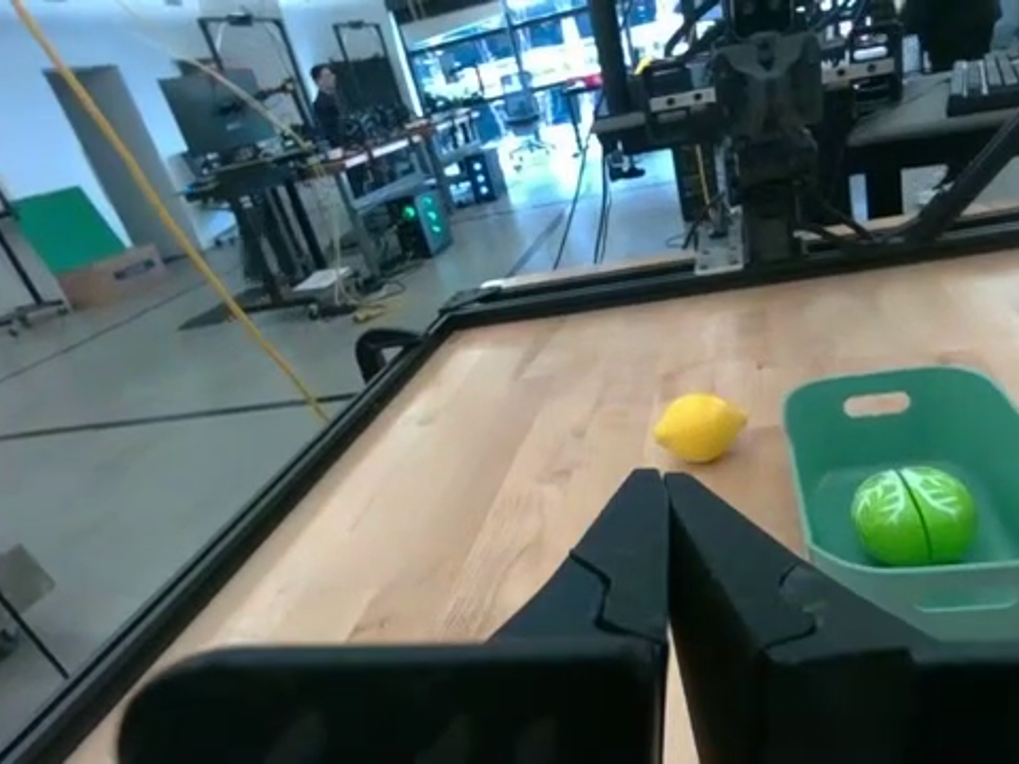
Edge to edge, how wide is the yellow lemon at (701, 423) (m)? 0.044 m
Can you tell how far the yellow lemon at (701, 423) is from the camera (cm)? 41.6 cm
